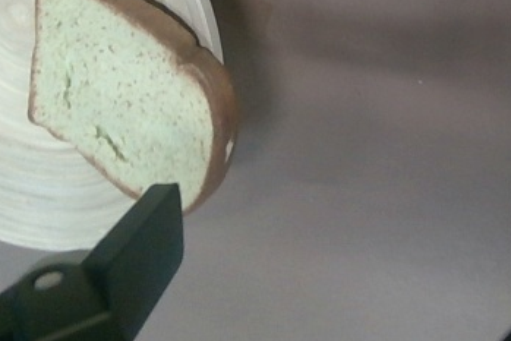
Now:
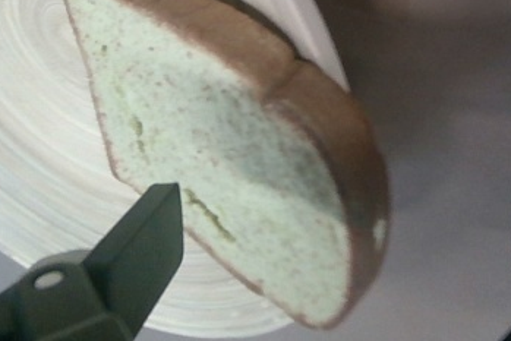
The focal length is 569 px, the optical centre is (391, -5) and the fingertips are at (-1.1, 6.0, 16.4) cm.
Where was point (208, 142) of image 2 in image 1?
[129, 90]
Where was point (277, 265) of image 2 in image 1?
[157, 174]
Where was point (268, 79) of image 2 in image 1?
[182, 53]
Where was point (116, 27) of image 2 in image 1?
[77, 11]
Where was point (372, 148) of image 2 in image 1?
[233, 100]
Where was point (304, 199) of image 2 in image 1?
[189, 125]
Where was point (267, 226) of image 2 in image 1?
[156, 146]
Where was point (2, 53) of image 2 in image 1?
out of view
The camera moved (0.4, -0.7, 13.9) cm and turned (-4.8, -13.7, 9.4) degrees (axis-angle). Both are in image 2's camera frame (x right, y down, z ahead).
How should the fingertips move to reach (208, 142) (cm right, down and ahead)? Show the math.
Match in image 1: (129, 90)
Lens distortion: small
Corrected for the turn = (129, 90) rotated by (4.8, 13.7, -9.4) degrees = (295, 64)
Parallax in x = 295 - 208 = 87 px
Pixels from centre = 295 - 391 = -96 px
Depth = (focal length × move right - pixels from centre × move ahead) / parallax = (569 × 0.4 - (-96) × 13.9) / 87 = (227.6 - (-1334.4)) / 87 = 1562 / 87 = 18.0 cm
Right of the camera = (x - centre x) × depth / focal length = (208 - 391) × 18.0 / 569 = -5.8 cm
Down from the camera = (y - centre y) × depth / focal length = (142 - (-5)) × 18.0 / 569 = 4.7 cm
Offset = (right, down, depth) - fingertips = (-5.8, 4.7, 18.0) - (-1.1, 6.0, 16.4) = (-4.7, -1.3, 1.6) cm
Between the fingers? no
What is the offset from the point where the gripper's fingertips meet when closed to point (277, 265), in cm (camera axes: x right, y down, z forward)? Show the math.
Match in image 1: (157, 174)
Lens distortion: small
Corrected for the turn = (157, 174) rotated by (4.8, 13.7, -9.4) degrees = (333, 136)
Parallax in y = 136 - 265 = -129 px
Pixels from centre = 136 - (-5) = 141 px
Depth = (focal length × move down - pixels from centre × move ahead) / parallax = (569 × (-0.7) - 141 × 13.9) / (-129) = (-398.3 - 1959.9) / (-129) = -2358.2 / (-129) = 18.3 cm
Right of the camera = (x - centre x) × depth / focal length = (277 - 391) × 18.3 / 569 = -3.7 cm
Down from the camera = (y - centre y) × depth / focal length = (265 - (-5)) × 18.3 / 569 = 8.7 cm
Offset = (right, down, depth) - fingertips = (-3.7, 8.7, 18.3) - (-1.1, 6.0, 16.4) = (-2.6, 2.7, 1.9) cm
Between the fingers? no
